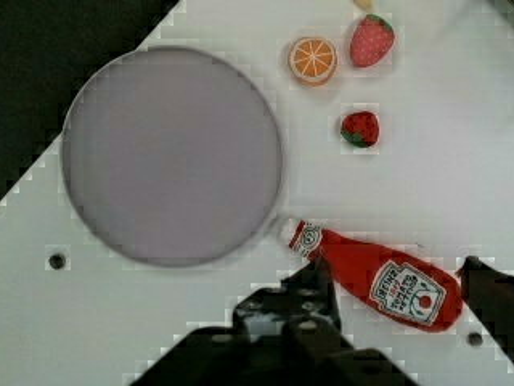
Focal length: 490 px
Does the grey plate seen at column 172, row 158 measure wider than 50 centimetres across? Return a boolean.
False
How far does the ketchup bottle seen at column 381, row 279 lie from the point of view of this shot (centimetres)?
Depth: 53.2 centimetres.
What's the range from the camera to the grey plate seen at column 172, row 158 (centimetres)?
Close to 55.9 centimetres.
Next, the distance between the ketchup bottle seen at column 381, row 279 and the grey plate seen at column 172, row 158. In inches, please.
approx 10.5 inches
